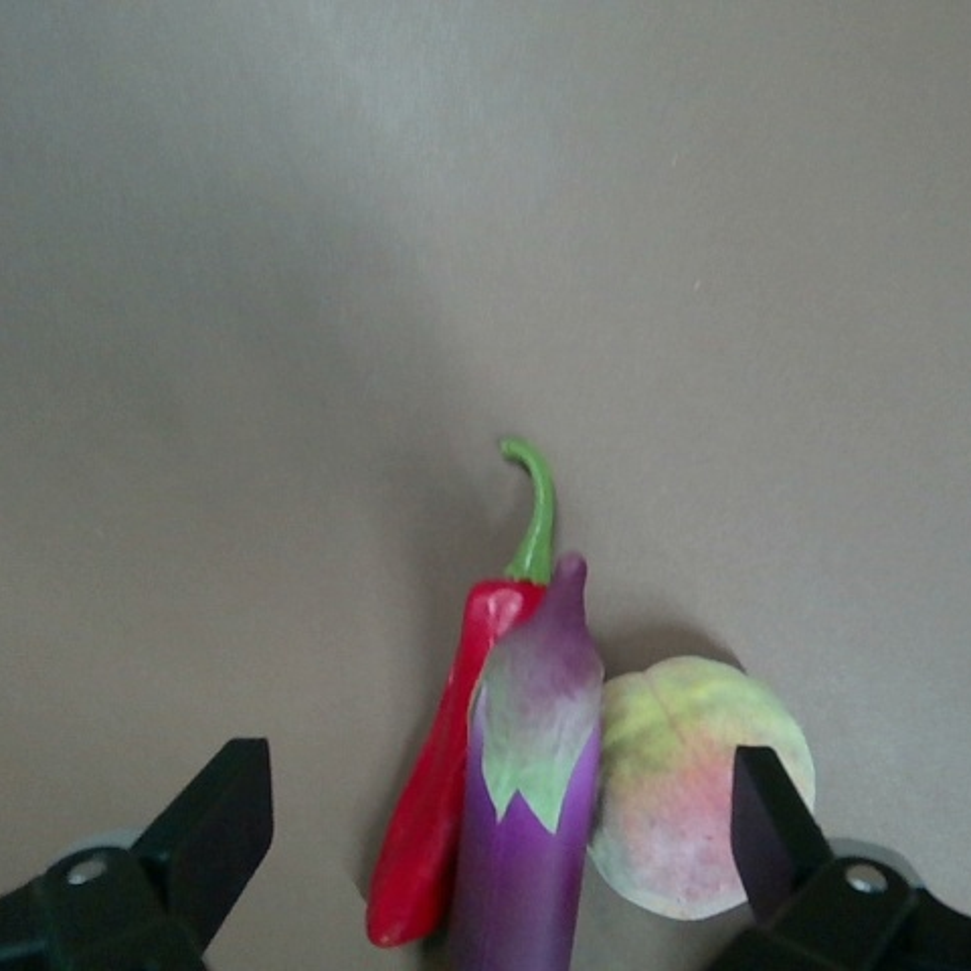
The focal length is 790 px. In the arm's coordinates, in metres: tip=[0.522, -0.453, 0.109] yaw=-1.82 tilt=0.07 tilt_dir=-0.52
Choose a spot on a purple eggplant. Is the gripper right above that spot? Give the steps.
Purple eggplant: pixel (535, 717)
Going straight down, the gripper lands at: (508, 746)
Gap right in the picture ≈ 0.006 m
Gap up in the picture ≈ 0.008 m
Picture right, in the arm's axes = (cos(yaw), sin(yaw)) = (cos(-1.82), sin(-1.82)) = (-0.247, -0.969)
Picture up, in the arm's axes = (-sin(yaw), cos(yaw)) = (0.969, -0.247)
Move = gap right × picture right + gap up × picture up = 0.006 × (-0.247, -0.969) + 0.008 × (0.969, -0.247) = (0.006, -0.008) m
New position = tip + move = (0.522, -0.453) + (0.006, -0.008) = (0.528, -0.461) m
Distance to move = √(0.006² + (-0.008)²) = 0.010 m
Lined up (within 0.02 m)? 0.010 < 0.02, so yes
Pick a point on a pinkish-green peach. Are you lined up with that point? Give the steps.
Pinkish-green peach: pixel (678, 717)
Going straight down, the gripper lands at: (508, 746)
Gap right in the picture ≈ 0.047 m
Gap up in the picture ≈ -0.002 m
Picture right, in the arm's axes = (cos(yaw), sin(yaw)) = (cos(-1.82), sin(-1.82)) = (-0.247, -0.969)
Picture up, in the arm's axes = (-sin(yaw), cos(yaw)) = (0.969, -0.247)
Move = gap right × picture right + gap up × picture up = 0.047 × (-0.247, -0.969) + (-0.002) × (0.969, -0.247) = (-0.014, -0.045) m
New position = tip + move = (0.522, -0.453) + (-0.014, -0.045) = (0.508, -0.498) m
Distance to move = √((-0.014)² + (-0.045)²) = 0.047 m
Lined up (within 0.02 m)? 0.047 ≥ 0.02, so no
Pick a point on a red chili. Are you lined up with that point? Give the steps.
Red chili: pixel (413, 878)
Going straight down, the gripper lands at: (508, 746)
Gap right in the picture ≈ -0.034 m
Gap up in the picture ≈ -0.061 m
Picture right, in the arm's axes = (cos(yaw), sin(yaw)) = (cos(-1.82), sin(-1.82)) = (-0.247, -0.969)
Picture up, in the arm's axes = (-sin(yaw), cos(yaw)) = (0.969, -0.247)
Move = gap right × picture right + gap up × picture up = -0.034 × (-0.247, -0.969) + (-0.061) × (0.969, -0.247) = (-0.051, 0.048) m
New position = tip + move = (0.522, -0.453) + (-0.051, 0.048) = (0.471, -0.405) m
Distance to move = √((-0.051)² + 0.048²) = 0.070 m
Lined up (within 0.02 m)? 0.070 ≥ 0.02, so no
